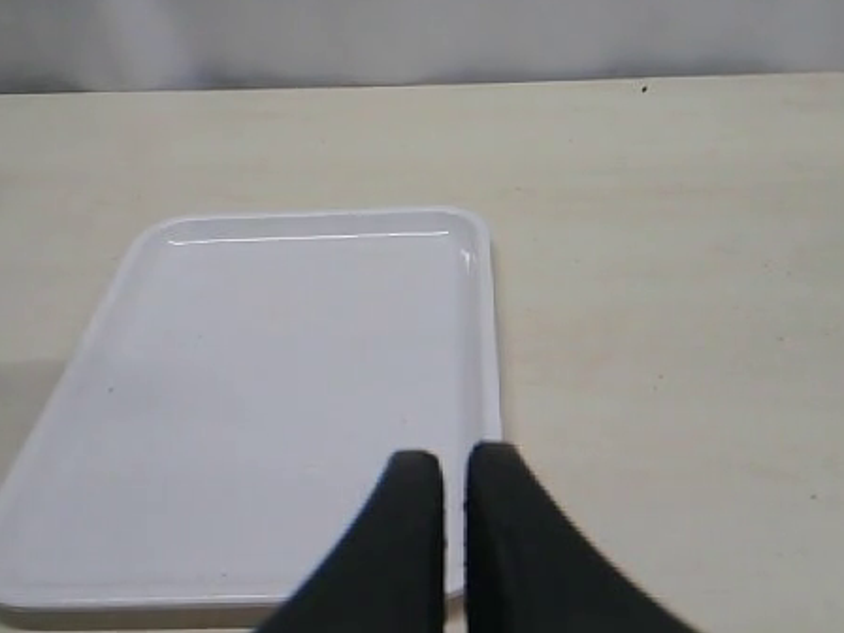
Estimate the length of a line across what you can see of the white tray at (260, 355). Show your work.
Actual size ≈ 19.5 cm
Edges: (40, 418), (497, 402)
Size in the image = √((497 − 40)² + (418 − 402)²) = 457 px
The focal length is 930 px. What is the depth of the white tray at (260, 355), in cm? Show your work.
Distance from the camera = focal length × actual size ÷ size in the image = 930 × 19.5 ÷ 457 = 39.7 cm
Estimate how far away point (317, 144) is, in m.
0.618
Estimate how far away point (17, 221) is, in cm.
54.6
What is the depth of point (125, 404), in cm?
41.0
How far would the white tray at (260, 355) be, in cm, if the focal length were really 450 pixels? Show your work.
Distance from the camera = focal length × actual size ÷ size in the image = 450 × 19.5 ÷ 457 = 19.2 cm
